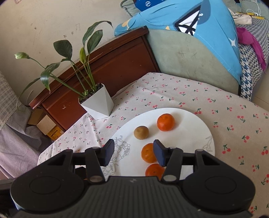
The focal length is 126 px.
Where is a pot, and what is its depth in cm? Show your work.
Pixel: (99, 103)
Edge pixels: (90, 114), (109, 95)
Apparent size = √((109 − 90)² + (114 − 95)²) = 27 px
Physical size ≈ 8.1 cm
Depth = focal length × physical size / apparent size = 126 × 8.1 / 27 = 37.8 cm
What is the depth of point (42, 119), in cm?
48.8
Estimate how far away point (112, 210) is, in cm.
3.6
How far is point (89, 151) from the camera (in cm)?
8.8
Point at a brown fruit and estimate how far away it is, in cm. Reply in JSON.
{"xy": [141, 132], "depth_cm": 23.0}
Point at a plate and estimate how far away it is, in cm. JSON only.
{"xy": [190, 134], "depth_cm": 19.3}
